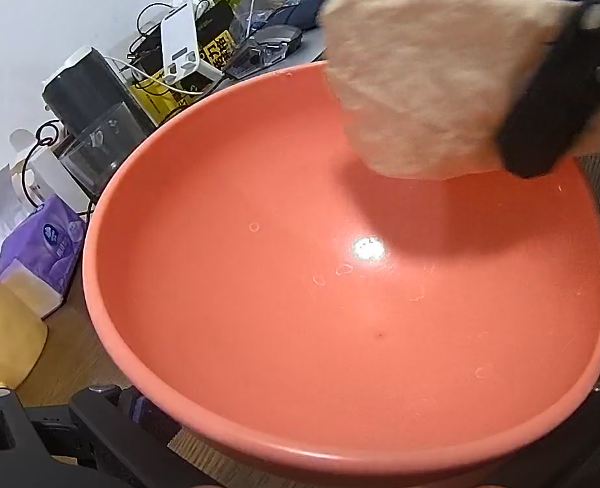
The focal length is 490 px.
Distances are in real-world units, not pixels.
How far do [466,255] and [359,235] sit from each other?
3.5cm

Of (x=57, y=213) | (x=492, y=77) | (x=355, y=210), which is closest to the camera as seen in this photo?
(x=492, y=77)

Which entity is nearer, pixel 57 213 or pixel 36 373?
pixel 36 373

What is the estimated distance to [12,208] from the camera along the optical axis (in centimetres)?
48.9

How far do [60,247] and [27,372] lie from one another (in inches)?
5.68

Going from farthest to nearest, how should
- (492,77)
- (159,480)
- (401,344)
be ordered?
(401,344) > (492,77) > (159,480)

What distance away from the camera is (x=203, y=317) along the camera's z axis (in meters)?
0.127

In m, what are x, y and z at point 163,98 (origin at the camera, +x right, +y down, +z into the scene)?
(-0.201, -0.208, 0.664)

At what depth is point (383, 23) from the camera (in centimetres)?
11.3

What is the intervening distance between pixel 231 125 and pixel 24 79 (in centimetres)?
61.1

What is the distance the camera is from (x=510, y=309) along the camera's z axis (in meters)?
0.122

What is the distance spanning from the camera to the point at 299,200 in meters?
0.157

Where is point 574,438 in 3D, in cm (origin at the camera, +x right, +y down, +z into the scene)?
(4.6, 3.4, 6.9)

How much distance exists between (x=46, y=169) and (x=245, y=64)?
0.879 ft

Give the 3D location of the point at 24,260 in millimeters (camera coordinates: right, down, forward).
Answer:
(-267, 16, 414)

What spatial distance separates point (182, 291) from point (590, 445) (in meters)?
0.103

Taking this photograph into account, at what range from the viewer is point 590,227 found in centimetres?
10.8

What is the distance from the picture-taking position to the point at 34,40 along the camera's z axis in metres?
0.583

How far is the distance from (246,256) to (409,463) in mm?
93

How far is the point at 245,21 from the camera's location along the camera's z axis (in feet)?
2.327

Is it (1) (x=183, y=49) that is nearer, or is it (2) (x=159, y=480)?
(2) (x=159, y=480)

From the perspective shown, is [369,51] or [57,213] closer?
[369,51]

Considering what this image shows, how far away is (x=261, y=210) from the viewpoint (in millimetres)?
154
